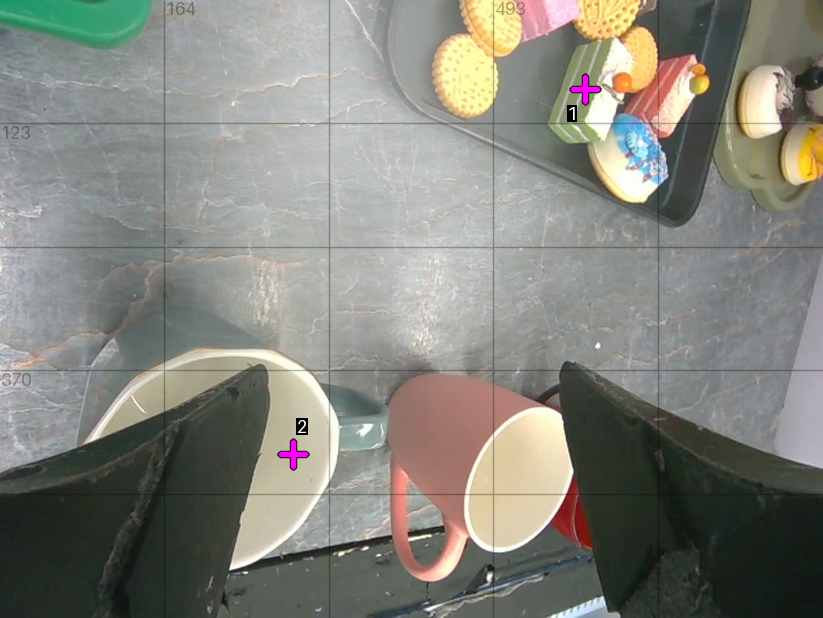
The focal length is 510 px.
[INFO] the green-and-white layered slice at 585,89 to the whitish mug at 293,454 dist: 30.9 centimeters
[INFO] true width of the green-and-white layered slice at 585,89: 4.5 centimeters
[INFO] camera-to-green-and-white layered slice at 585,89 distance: 35.0 centimeters
